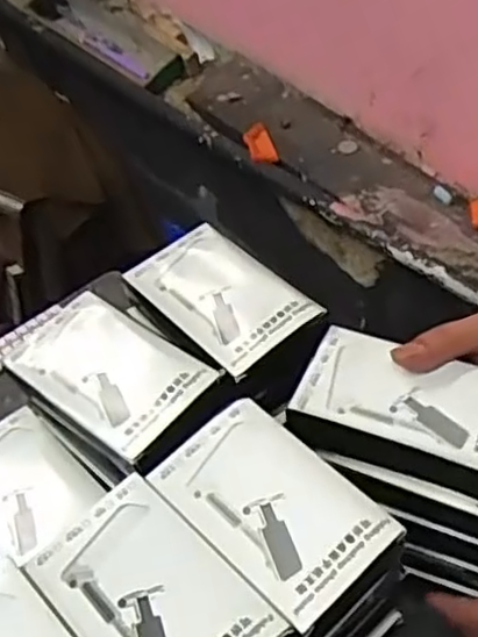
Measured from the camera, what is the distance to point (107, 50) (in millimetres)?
1235

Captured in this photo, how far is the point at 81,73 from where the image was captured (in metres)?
1.25

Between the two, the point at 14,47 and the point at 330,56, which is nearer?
the point at 330,56

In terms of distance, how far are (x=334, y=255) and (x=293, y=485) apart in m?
0.63

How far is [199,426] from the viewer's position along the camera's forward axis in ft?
1.33

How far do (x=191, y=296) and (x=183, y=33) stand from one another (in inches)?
32.98

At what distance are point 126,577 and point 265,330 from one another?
15.2cm

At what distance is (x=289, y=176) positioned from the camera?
3.096ft

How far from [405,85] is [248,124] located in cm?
23.1

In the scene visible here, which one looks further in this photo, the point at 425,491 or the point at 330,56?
the point at 330,56

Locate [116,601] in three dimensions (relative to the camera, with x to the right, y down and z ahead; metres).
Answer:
(-0.054, 0.127, 0.346)

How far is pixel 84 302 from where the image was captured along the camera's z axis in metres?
0.47

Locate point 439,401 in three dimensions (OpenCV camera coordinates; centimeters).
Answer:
(10.4, 4.3, 39.7)

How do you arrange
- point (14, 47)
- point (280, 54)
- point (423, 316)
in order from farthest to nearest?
point (14, 47)
point (280, 54)
point (423, 316)

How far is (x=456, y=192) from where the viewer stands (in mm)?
877

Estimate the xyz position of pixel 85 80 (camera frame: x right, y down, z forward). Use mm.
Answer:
(-239, -371, 1257)

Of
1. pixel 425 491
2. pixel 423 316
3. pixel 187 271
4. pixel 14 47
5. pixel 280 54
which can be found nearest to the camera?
pixel 425 491

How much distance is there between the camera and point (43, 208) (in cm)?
132.4

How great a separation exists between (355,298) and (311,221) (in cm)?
11.0

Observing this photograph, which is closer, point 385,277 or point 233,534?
point 233,534

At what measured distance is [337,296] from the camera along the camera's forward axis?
0.98 m

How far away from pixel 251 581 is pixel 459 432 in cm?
12.8

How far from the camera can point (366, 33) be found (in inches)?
34.87
